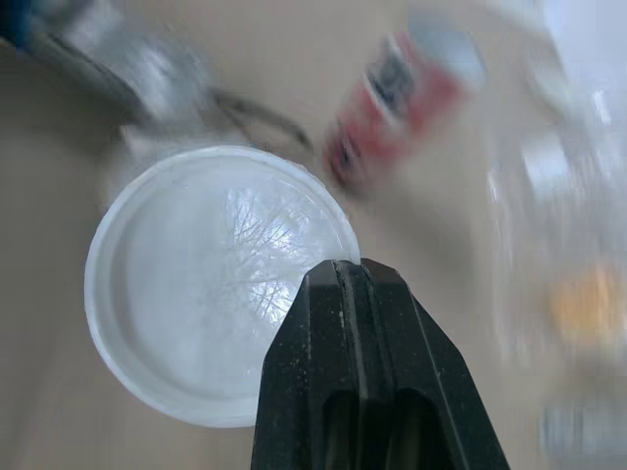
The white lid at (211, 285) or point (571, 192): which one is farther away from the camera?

point (571, 192)

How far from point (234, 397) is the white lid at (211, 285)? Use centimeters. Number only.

3

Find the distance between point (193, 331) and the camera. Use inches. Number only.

4

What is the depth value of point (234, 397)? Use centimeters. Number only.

11

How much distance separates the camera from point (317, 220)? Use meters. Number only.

0.11

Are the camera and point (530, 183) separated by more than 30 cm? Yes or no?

yes

